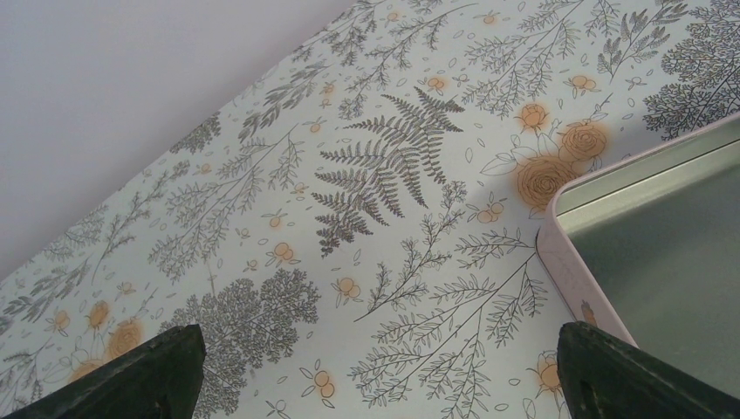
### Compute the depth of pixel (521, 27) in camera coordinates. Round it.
About 31 cm from the camera.

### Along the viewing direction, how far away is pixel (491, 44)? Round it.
About 31 cm from the camera.

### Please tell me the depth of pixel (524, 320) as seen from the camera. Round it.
About 22 cm from the camera.

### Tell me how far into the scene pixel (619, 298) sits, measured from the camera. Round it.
Around 21 cm.

